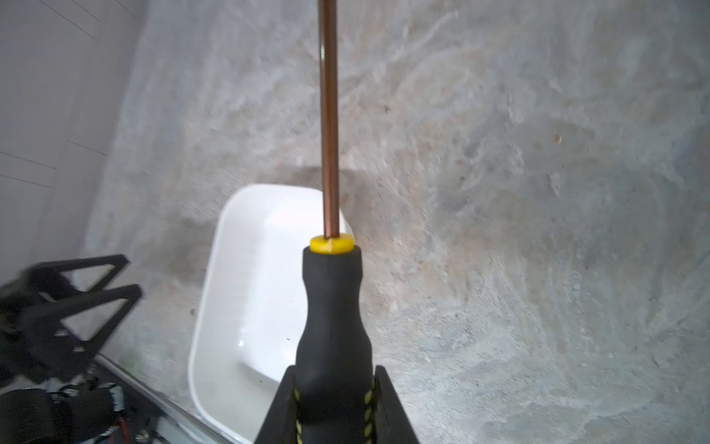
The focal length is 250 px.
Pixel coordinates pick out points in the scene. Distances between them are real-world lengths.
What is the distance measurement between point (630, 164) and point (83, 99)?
0.891m

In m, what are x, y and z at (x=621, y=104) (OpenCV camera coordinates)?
(0.247, -0.104, 0.225)

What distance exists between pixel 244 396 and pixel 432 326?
24.0 centimetres

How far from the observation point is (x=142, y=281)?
445mm

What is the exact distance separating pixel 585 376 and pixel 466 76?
29.4 centimetres

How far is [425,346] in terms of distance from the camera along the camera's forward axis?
25.8 cm

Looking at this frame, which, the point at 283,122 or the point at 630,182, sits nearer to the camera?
the point at 630,182

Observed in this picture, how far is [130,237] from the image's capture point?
475mm

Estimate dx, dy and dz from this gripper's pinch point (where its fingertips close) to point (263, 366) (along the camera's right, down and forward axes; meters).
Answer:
(-0.109, 0.120, 0.232)

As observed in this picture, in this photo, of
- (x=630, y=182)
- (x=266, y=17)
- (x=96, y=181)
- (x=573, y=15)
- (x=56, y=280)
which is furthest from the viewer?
(x=96, y=181)

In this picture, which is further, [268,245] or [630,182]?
[268,245]

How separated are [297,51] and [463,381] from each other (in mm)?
452

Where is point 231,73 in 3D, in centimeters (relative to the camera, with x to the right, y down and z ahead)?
(-19.8, -24.5, 42.4)

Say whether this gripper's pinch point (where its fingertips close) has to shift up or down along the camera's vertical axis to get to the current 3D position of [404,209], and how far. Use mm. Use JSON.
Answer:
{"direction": "up", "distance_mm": 69}

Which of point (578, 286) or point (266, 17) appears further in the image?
point (266, 17)

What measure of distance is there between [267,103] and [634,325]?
1.561 feet

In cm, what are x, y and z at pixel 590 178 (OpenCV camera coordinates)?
(22.1, -4.1, 22.6)

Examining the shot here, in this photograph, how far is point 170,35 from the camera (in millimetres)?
514

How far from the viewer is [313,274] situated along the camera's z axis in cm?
7.7

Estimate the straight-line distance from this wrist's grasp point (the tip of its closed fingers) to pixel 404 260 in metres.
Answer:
0.194

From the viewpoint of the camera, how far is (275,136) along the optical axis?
37.3cm

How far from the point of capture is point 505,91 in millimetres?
264

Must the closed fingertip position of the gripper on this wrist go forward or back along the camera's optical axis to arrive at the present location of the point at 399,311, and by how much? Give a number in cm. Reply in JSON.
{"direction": "forward", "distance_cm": 17.7}

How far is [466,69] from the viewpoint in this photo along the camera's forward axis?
283 mm

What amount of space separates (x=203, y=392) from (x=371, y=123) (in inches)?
14.20

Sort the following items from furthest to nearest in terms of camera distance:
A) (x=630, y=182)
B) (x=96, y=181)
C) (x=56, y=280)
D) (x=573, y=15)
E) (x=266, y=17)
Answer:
(x=96, y=181) > (x=266, y=17) > (x=56, y=280) > (x=573, y=15) > (x=630, y=182)

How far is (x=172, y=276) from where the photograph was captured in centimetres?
41.9
